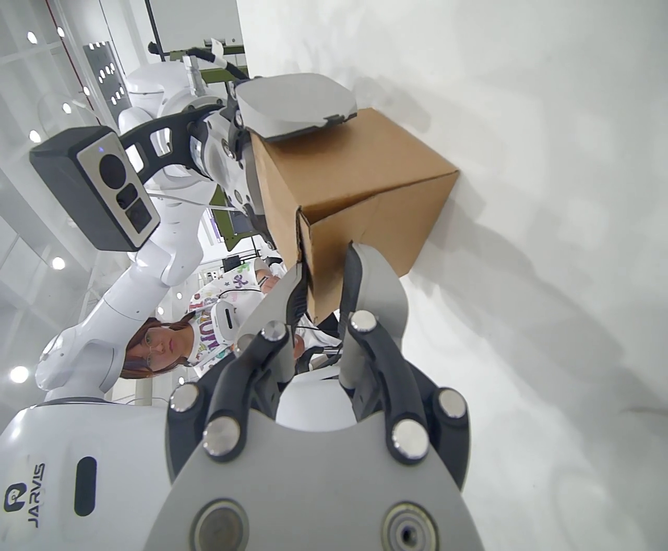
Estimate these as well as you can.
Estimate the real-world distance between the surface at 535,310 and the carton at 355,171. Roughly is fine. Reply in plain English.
~4 in
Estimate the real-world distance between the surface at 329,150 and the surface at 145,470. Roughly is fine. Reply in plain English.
~19 in
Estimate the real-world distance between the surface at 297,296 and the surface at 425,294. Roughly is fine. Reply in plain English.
~4 in
